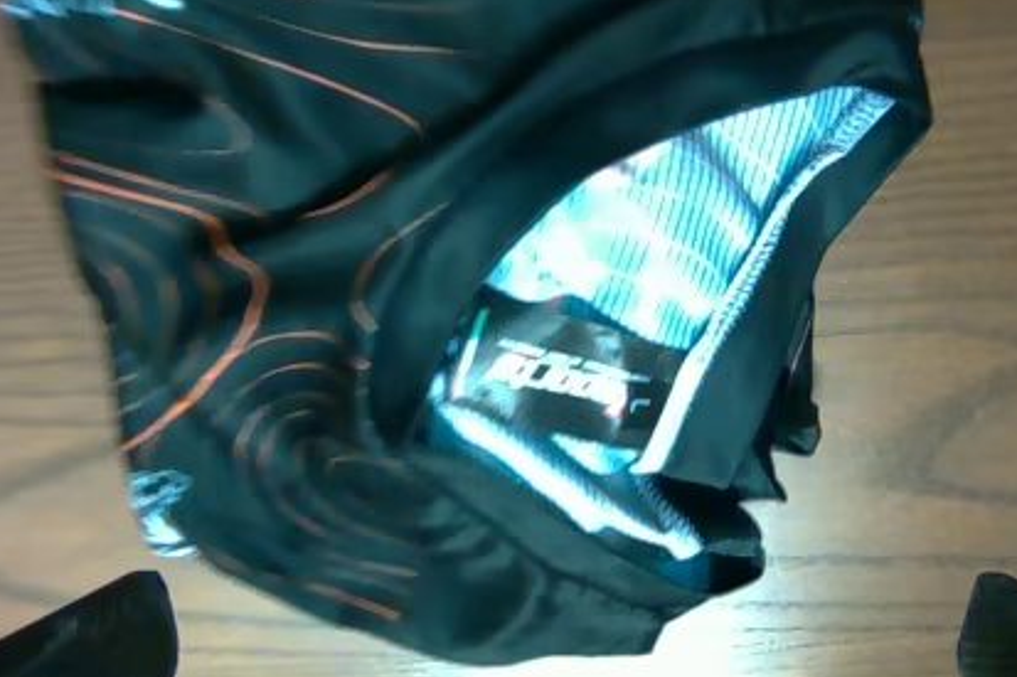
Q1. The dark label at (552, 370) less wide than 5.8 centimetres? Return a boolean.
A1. true

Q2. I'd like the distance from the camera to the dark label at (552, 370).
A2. ~19.1 centimetres

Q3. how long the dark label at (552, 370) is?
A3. ~5.1 centimetres

